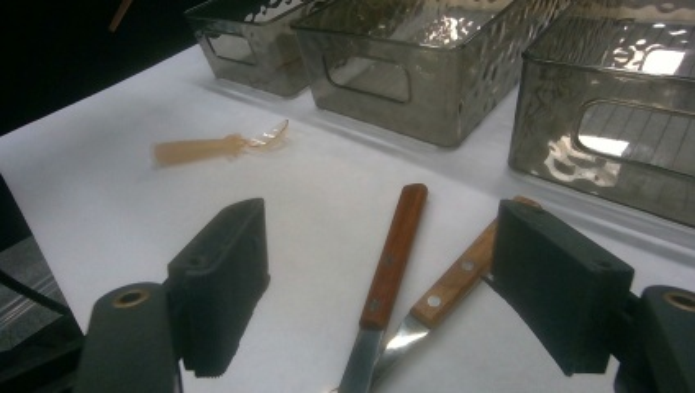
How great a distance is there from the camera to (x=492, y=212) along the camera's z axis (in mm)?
214

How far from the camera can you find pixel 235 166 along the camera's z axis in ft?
0.979

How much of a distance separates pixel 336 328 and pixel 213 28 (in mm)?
335

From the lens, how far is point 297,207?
0.817 feet

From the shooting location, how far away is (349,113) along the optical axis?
31.1 cm

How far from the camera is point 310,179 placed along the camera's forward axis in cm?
26.7

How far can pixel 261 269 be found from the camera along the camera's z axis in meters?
0.091

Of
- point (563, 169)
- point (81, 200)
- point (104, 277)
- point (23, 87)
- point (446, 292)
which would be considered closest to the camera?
point (446, 292)

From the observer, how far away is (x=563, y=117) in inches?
7.31

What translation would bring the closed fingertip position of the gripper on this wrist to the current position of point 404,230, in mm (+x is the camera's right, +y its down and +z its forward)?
(24, 13, 90)

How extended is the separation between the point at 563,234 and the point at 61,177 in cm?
41.4

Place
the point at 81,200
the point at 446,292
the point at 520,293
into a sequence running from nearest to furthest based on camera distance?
the point at 520,293, the point at 446,292, the point at 81,200

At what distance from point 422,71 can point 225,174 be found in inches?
6.80

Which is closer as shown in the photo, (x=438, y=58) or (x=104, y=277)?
(x=438, y=58)

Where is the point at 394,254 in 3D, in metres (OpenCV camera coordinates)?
(0.025, 0.031, 0.192)

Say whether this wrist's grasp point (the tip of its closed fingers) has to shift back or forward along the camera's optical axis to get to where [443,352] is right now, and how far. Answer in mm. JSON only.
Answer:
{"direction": "forward", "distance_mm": 49}

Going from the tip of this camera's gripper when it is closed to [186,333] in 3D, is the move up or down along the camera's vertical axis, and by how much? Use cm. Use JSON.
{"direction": "down", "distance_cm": 1.9}

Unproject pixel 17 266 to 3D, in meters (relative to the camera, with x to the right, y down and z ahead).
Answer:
(-1.088, 0.230, 1.168)

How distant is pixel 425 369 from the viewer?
0.158 metres

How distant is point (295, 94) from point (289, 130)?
64 millimetres

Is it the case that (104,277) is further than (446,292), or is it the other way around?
(104,277)

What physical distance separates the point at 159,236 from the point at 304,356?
0.147 meters

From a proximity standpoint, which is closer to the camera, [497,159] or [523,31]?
[497,159]

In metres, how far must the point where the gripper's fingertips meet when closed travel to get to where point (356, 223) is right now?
0.116

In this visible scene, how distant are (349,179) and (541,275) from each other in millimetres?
187

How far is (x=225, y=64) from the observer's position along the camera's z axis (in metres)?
0.403

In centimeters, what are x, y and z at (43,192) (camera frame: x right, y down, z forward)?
(-28.0, -0.4, 32.6)
